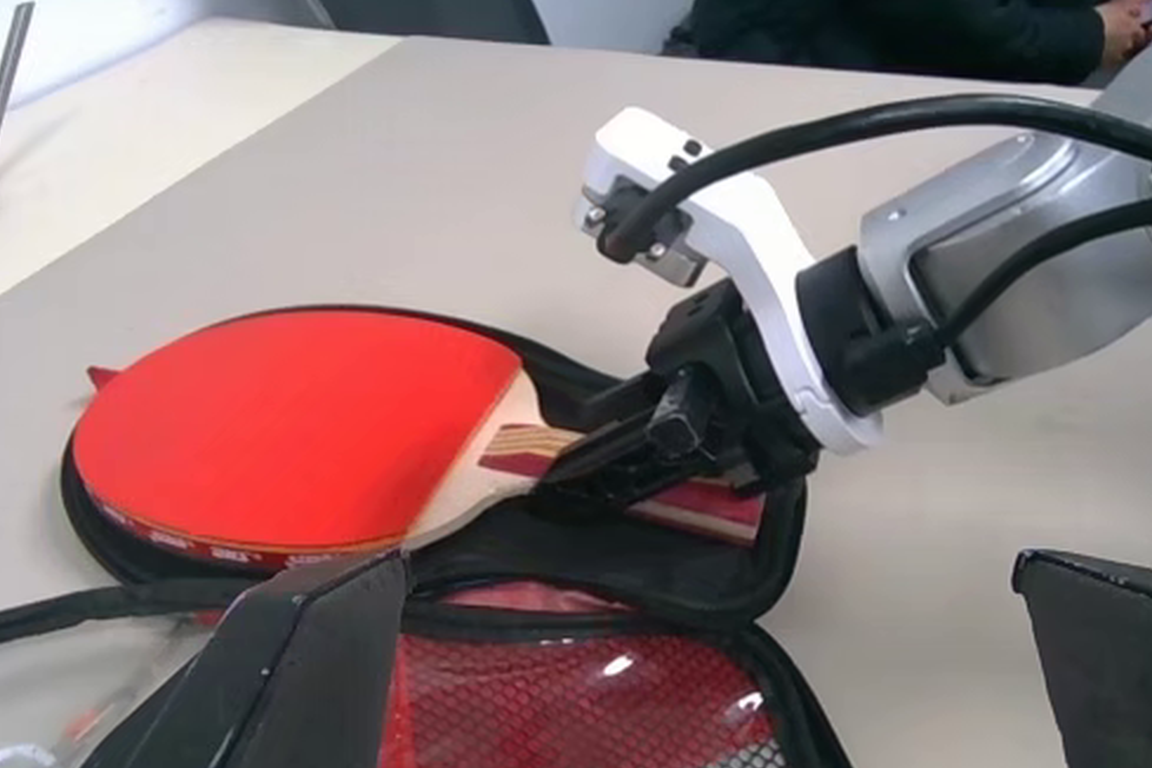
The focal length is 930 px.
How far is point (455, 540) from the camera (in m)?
0.31
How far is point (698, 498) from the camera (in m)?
0.32
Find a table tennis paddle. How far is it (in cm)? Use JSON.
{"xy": [276, 439], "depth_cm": 33.8}
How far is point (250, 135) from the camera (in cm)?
64.3
